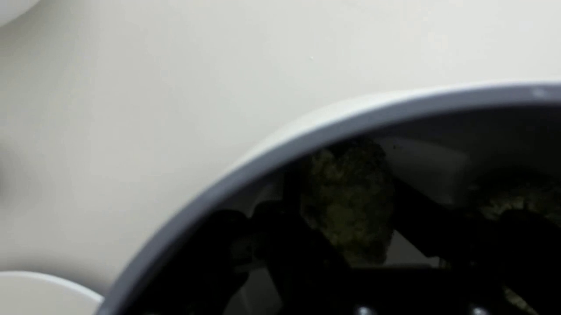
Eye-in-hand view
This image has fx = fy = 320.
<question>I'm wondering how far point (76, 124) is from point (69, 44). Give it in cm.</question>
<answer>around 4.4 cm</answer>
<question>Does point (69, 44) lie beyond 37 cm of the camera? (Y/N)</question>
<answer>N</answer>
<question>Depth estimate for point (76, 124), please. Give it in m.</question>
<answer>around 0.185 m</answer>
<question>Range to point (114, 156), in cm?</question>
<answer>around 18.7 cm</answer>
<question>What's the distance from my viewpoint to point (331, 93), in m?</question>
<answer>around 0.171 m</answer>
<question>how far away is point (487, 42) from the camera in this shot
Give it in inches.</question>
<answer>around 6.3 in</answer>
